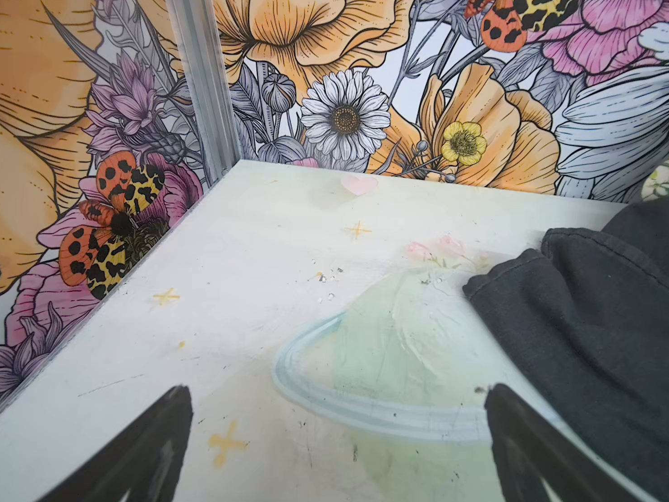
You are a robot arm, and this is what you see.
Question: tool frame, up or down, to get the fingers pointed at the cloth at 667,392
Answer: down

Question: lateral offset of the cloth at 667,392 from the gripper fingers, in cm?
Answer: right 20.6 centimeters

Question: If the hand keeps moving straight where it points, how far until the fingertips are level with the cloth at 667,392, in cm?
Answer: about 6.3 centimeters

